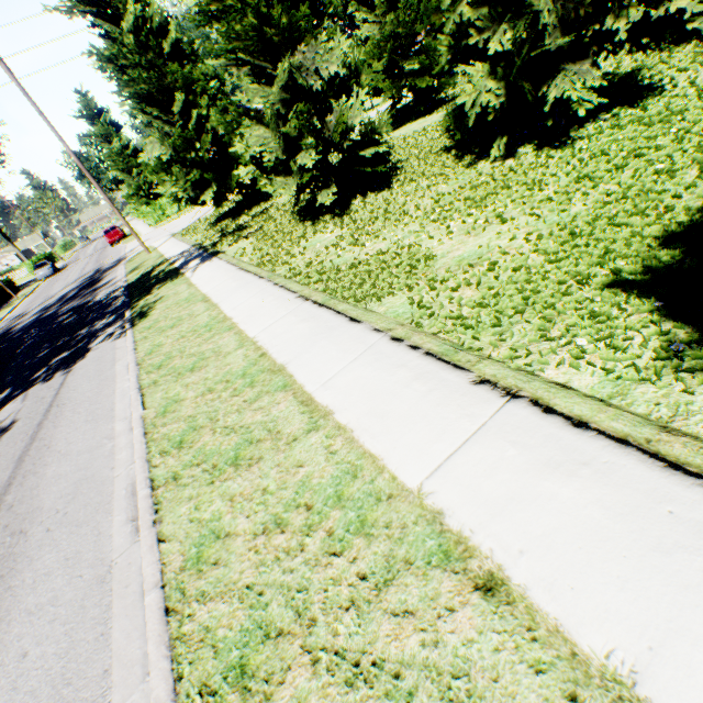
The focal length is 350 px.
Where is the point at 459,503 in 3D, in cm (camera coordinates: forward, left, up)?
(240, -74, -104)

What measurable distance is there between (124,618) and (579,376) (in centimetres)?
422

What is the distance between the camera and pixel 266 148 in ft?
27.6

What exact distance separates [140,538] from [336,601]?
7.78 ft

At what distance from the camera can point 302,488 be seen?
9.88 feet

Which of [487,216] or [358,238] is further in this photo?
[358,238]

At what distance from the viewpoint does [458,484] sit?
2.50 metres

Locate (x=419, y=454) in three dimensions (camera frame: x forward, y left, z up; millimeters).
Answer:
(2824, -543, -825)

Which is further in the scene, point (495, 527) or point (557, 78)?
point (557, 78)

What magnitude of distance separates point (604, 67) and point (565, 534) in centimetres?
1502

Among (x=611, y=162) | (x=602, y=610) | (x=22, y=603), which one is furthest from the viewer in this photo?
(x=611, y=162)

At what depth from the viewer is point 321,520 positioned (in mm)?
2709

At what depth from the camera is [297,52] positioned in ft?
26.4

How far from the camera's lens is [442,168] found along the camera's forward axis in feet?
30.5

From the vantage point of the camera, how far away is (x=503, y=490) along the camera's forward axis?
2350 millimetres

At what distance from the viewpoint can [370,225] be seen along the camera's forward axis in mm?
8070

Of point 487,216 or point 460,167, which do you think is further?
point 460,167

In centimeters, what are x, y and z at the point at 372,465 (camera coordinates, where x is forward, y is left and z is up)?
(291, -18, -94)

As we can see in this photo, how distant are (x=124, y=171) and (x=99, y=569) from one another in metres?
43.1

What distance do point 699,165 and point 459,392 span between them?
4.65 metres

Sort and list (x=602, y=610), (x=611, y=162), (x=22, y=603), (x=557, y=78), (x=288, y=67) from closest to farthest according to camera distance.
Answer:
(x=602, y=610) < (x=22, y=603) < (x=611, y=162) < (x=557, y=78) < (x=288, y=67)

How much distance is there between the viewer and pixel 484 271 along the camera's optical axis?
4.57 meters

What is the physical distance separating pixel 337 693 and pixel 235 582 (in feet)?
3.49
